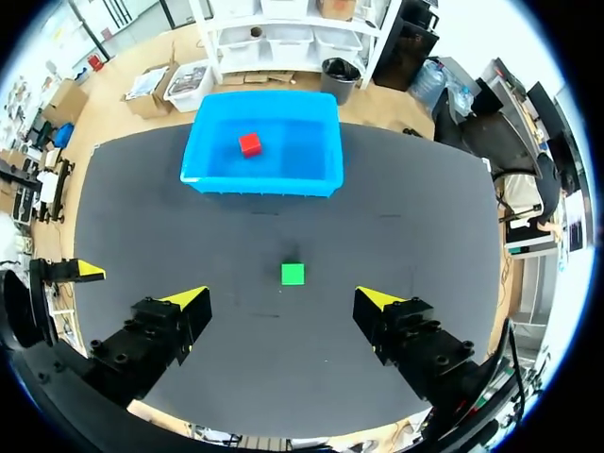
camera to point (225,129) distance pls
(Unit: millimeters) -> 333 mm
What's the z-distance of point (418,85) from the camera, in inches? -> 43.6 in
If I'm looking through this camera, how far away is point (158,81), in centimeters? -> 90.9 cm
